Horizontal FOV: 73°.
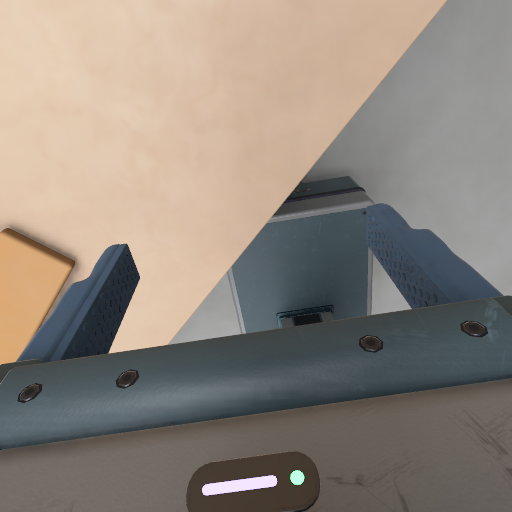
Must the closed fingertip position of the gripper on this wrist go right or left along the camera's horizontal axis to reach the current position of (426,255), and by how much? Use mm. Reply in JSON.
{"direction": "right", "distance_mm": 60}

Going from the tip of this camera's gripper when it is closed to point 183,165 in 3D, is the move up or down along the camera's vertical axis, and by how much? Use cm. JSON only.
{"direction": "up", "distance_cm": 7.6}

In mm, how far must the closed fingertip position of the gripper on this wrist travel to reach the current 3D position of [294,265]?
846

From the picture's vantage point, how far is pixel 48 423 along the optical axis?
6.5 cm

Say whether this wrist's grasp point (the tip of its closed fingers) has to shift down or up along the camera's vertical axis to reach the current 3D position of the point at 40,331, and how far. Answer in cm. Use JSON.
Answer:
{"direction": "down", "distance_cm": 3.0}

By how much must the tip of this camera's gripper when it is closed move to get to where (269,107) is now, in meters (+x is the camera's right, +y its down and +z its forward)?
(0.015, -0.120, 0.128)

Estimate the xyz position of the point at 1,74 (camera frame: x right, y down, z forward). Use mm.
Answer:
(-199, -142, 270)

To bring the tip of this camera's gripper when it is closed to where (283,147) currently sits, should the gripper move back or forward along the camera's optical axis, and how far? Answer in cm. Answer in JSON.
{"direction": "forward", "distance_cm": 14.6}

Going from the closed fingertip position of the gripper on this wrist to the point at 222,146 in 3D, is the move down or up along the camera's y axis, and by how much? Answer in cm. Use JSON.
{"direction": "up", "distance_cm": 9.1}

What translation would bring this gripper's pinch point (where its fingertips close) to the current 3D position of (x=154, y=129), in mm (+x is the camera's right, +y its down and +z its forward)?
(-84, -102, 132)

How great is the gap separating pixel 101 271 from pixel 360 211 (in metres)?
0.87

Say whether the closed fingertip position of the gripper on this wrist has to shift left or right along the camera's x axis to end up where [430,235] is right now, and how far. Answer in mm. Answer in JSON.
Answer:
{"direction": "right", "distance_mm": 67}

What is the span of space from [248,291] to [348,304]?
1.051ft

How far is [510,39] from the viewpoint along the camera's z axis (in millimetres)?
960

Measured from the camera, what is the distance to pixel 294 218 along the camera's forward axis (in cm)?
92.7

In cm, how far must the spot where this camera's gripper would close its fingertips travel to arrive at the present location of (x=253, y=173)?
17.1

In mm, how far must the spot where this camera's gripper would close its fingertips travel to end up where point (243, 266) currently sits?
832

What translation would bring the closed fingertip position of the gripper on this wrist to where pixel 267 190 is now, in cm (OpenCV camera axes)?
(1.4, -5.6, 16.5)

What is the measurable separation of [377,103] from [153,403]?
1.14 metres

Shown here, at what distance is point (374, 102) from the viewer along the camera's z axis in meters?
1.02
